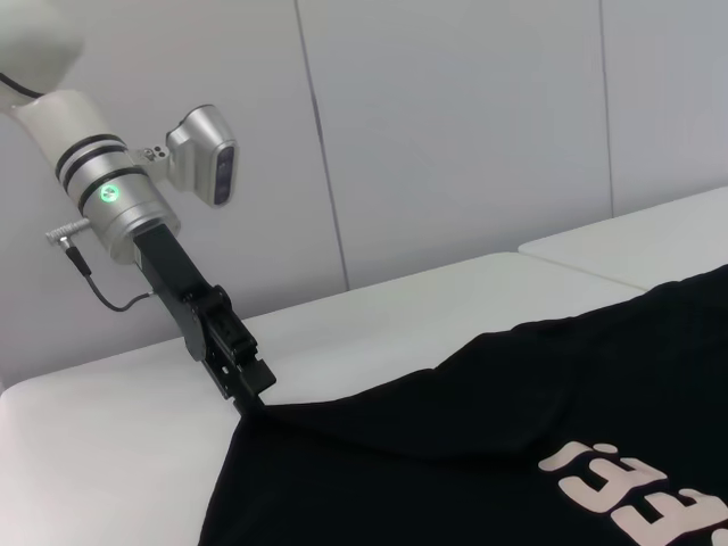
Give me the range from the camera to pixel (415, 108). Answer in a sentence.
The range from the camera to pixel (415, 108) is 86.0 cm.
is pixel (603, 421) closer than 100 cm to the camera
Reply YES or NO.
YES
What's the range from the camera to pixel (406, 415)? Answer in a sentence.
In camera coordinates, pixel (406, 415) has a depth of 49.1 cm.
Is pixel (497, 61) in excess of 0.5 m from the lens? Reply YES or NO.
YES
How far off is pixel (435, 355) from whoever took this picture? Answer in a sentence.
Along the camera's viewing axis, pixel (435, 355) is 59.7 cm out.
